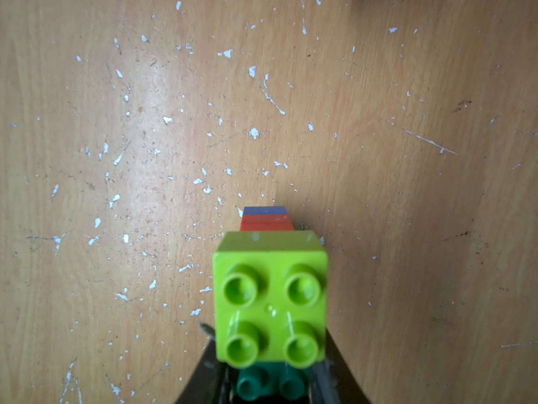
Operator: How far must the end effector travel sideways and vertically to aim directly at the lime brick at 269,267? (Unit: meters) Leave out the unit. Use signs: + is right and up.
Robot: [+0.001, +0.045]
